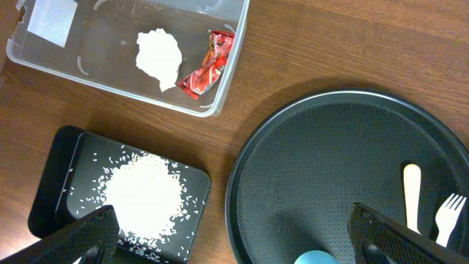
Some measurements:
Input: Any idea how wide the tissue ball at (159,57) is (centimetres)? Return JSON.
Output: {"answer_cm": 7.5}
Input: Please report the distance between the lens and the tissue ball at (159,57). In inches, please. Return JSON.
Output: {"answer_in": 15.3}
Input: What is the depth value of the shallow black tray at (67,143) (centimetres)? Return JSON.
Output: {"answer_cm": 40.7}
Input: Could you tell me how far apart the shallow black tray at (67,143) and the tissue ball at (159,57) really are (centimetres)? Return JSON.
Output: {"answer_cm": 21.9}
